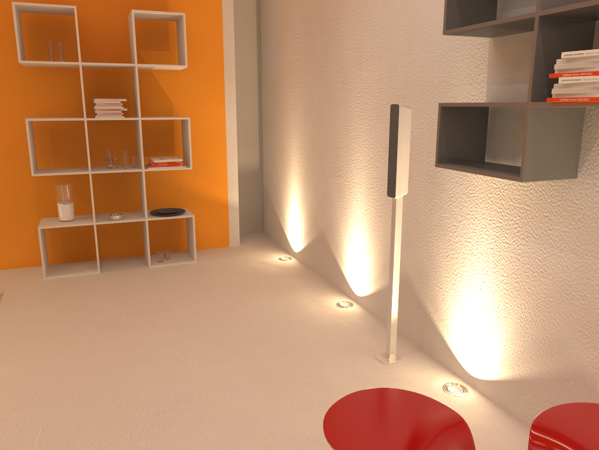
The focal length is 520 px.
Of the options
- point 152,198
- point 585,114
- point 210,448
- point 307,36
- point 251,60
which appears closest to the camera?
point 585,114

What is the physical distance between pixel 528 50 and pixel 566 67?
51 cm

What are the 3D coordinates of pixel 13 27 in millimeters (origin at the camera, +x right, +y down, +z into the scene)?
(-2166, -1489, 3924)

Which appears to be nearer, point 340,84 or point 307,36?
point 340,84

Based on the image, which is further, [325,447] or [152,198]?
[152,198]

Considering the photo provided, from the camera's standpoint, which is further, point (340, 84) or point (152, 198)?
point (152, 198)

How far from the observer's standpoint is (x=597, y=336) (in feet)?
5.98

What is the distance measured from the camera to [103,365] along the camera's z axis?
2679 mm

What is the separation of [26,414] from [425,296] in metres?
1.99

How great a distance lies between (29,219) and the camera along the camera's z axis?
4.24 m

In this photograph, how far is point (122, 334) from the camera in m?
3.05

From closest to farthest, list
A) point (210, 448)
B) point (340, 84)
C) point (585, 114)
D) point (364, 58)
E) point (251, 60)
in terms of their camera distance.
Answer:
point (585, 114) < point (210, 448) < point (364, 58) < point (340, 84) < point (251, 60)

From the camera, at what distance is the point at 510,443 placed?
207 cm

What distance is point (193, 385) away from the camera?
250 cm

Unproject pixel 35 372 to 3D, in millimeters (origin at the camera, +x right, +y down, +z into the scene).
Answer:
(-1326, 743, 2610)

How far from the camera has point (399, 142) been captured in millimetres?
2467

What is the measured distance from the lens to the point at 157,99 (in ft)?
14.5

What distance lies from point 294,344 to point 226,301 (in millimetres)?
809

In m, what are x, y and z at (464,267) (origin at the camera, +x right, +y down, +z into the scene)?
(0.78, 0.20, 2.46)

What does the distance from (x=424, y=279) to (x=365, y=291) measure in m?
0.68

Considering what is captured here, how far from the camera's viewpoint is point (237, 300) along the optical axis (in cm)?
357

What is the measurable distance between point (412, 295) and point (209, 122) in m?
2.59

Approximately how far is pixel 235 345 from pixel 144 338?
21.3 inches
